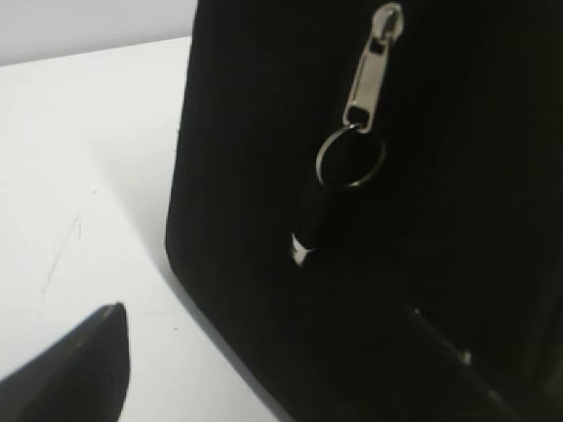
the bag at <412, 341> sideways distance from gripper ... right by 3.2 cm
